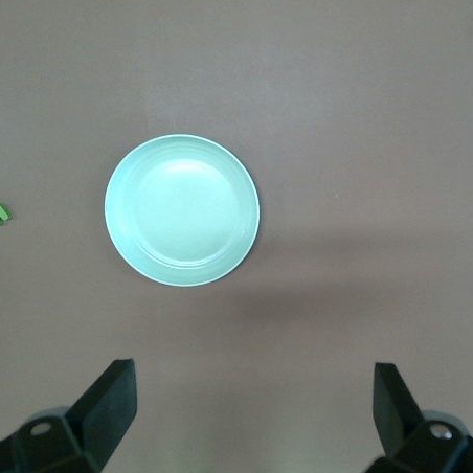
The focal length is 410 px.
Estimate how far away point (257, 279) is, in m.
0.56
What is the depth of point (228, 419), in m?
0.59
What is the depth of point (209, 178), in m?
0.54
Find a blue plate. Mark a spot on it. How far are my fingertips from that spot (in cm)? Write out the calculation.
Where the fingertips would meet: at (258, 370), depth ≈ 16.4 cm
Blue plate: at (181, 196), depth ≈ 54.0 cm
Forward = object depth - fingertip depth = 54.0 - 16.4 = 37.6 cm
Right of the fingertips ≈ -12.7 cm
Down from the fingertips ≈ -9.6 cm
Total distance = √(forward² + right² + down²) = √(37.6² + (-12.7)² + (-9.6)²) = 40.8 cm
